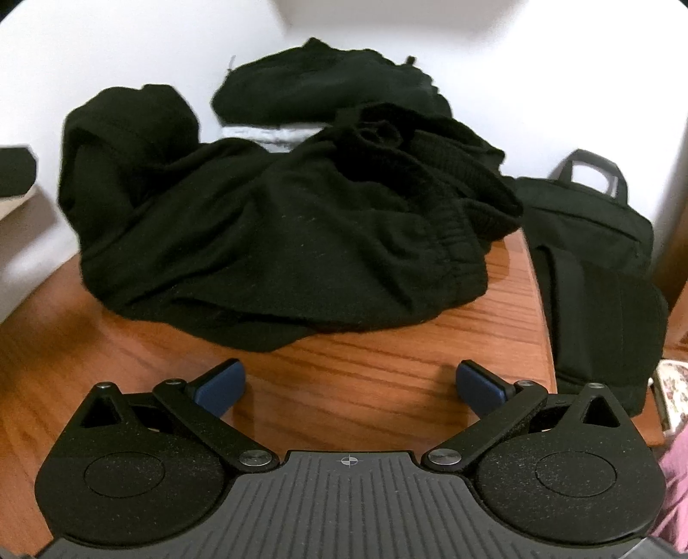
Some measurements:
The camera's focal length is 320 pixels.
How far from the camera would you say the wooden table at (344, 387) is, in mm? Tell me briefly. The depth of the wooden table at (344, 387) is 149 mm.
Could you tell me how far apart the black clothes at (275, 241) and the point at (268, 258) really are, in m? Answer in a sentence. Between the black clothes at (275, 241) and the point at (268, 258), the distance is 0.010 m.
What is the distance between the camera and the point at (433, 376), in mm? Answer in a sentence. From the viewpoint of this photo, the point at (433, 376) is 152 mm away.
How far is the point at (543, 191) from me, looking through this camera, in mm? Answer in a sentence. The point at (543, 191) has a depth from the camera of 532 mm.
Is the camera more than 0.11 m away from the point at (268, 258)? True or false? true
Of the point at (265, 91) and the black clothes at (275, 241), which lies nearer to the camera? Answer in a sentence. Between the point at (265, 91) and the black clothes at (275, 241), the one that comes first in depth is the black clothes at (275, 241).
